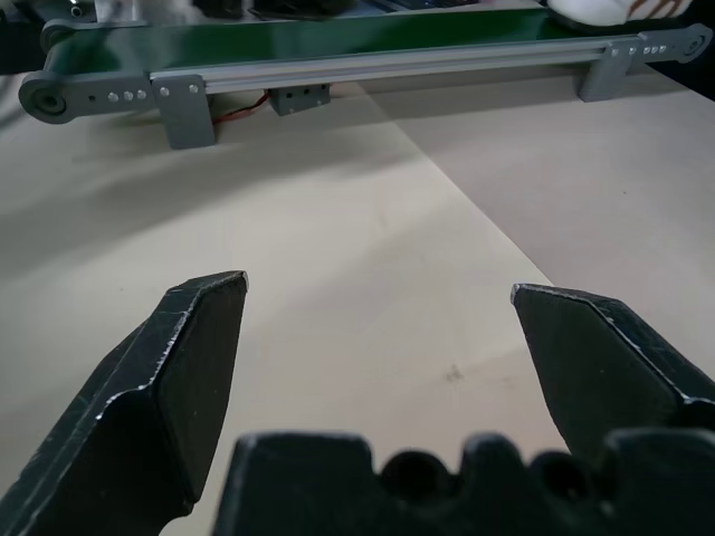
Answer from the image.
Calculate the distance from pixel (x=163, y=342) to pixel (x=317, y=63). Give it in cm.
Answer: Approx. 37.0 centimetres.
From the camera's point of view, is pixel (x=665, y=381) more than 3 centimetres away? (Y/N)
Answer: Y.
From where this photo was taken, how far away is pixel (x=188, y=307) in cm?
Answer: Approx. 7.1 centimetres.
Any idea how far pixel (x=188, y=307) is from pixel (x=237, y=115) in cm?
Answer: Approx. 39.9 centimetres.
